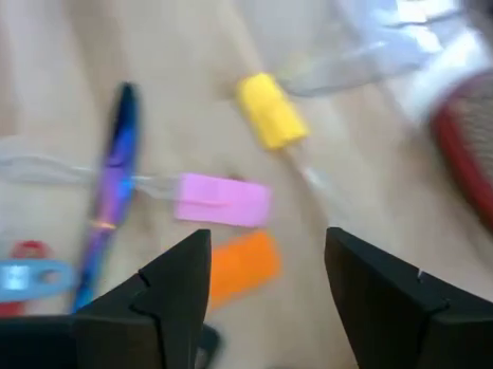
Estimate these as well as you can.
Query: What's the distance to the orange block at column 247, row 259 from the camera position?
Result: 230 millimeters
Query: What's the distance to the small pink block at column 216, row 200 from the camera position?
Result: 236 millimeters
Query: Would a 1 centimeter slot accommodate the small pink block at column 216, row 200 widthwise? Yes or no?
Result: No
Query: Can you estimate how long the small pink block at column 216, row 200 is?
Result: 63 millimeters
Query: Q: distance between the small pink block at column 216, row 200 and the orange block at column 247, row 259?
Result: 45 millimeters
